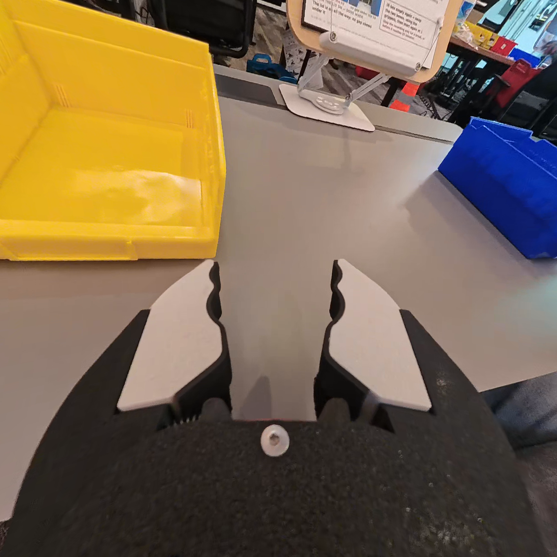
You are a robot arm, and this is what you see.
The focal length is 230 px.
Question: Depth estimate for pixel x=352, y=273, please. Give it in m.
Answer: approx. 0.11 m

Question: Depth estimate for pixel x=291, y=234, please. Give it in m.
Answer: approx. 0.29 m

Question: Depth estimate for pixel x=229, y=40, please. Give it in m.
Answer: approx. 1.40 m

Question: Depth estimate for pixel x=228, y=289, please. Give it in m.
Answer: approx. 0.23 m

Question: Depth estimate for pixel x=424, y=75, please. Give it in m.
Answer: approx. 0.48 m

